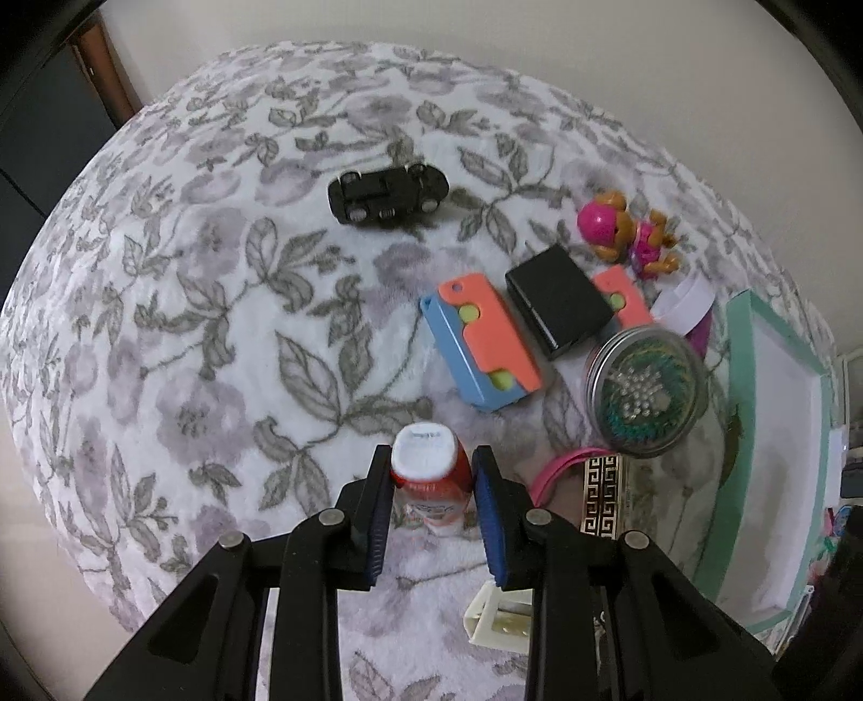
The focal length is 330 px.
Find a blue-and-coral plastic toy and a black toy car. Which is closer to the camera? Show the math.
Blue-and-coral plastic toy: at (490, 361), depth ≈ 15.9 cm
Black toy car: at (394, 193), depth ≈ 18.0 cm
Depths: 15.9 < 18.0
Closer: blue-and-coral plastic toy
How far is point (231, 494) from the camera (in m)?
0.151
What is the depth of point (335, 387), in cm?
17.1
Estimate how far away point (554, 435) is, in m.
0.171
